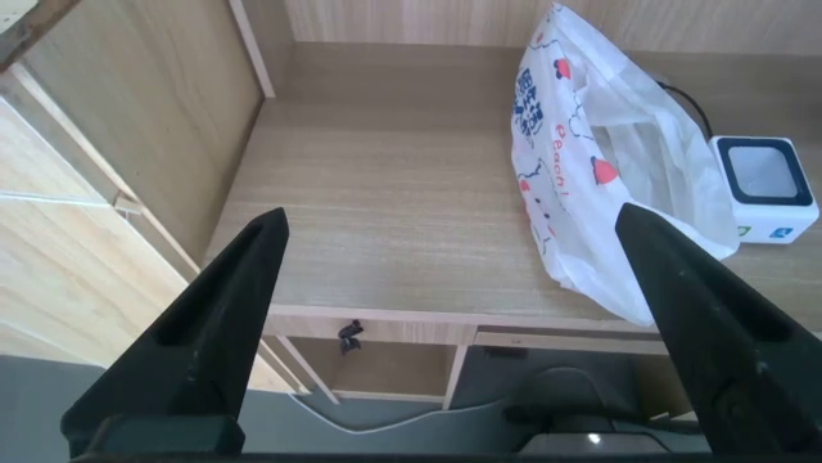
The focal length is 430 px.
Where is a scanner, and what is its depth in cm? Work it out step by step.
Pixel: (764, 180)
Edges: (753, 136), (785, 243)
Span in pixels = sqrt((785 - 753)^2 + (243 - 136)^2) = 112 px
Physical span: about 11.5 cm
Distance = focal length * physical span / span in pixels = 430 * 11.5 / 112 = 44.2 cm
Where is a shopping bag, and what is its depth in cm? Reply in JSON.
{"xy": [604, 167], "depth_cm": 34.6}
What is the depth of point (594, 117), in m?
0.514
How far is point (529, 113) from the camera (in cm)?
44.6
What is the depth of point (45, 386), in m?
1.058
